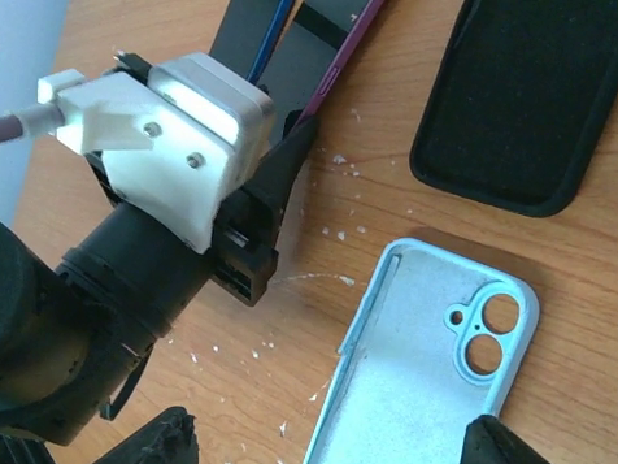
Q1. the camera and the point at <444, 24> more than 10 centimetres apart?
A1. Yes

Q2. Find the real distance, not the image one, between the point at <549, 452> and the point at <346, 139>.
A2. 18.1 centimetres

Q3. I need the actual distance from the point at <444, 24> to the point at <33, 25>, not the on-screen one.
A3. 72.9 centimetres

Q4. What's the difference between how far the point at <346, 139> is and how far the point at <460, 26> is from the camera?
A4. 5.2 centimetres

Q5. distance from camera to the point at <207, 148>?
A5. 18.3 centimetres

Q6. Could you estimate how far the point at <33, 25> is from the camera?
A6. 76.8 centimetres

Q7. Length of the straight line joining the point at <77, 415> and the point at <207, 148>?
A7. 12.2 centimetres

